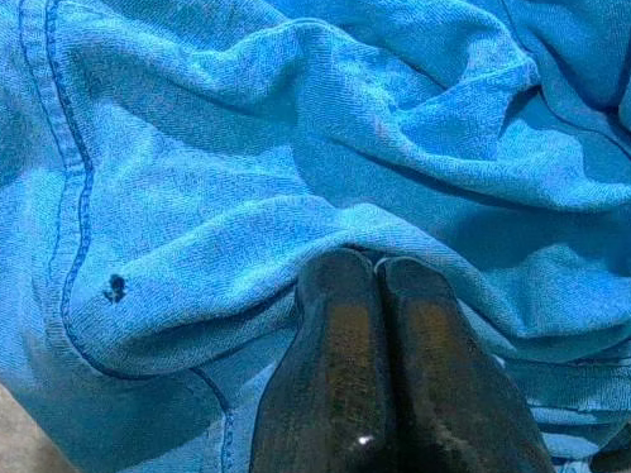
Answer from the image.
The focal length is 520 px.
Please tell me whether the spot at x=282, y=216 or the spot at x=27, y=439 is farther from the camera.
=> the spot at x=27, y=439
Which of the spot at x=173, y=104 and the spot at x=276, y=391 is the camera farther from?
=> the spot at x=173, y=104
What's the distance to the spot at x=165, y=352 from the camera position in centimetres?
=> 9.5 cm
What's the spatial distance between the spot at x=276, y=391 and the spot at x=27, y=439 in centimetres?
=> 69.4 cm
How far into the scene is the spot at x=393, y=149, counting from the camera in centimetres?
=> 10.5 cm
